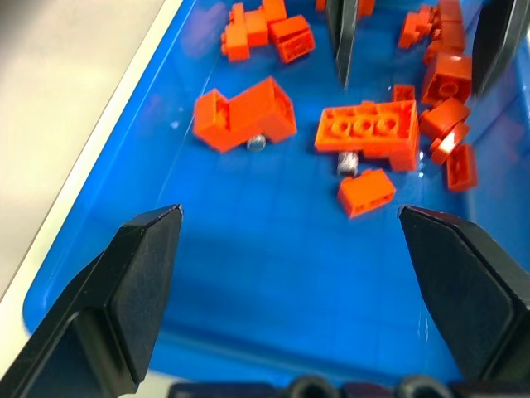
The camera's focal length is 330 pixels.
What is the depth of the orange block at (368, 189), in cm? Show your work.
Physical span ≈ 3.3 cm
Endpoints: (340, 201), (390, 181)
Span in pixels = √((390 - 340)² + (201 - 181)²) = 54 px
Depth = focal length × physical span / span in pixels = 330 × 3.3 / 54 = 20.2 cm
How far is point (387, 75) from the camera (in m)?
0.259
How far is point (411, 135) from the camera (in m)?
0.190
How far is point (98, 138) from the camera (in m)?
0.245
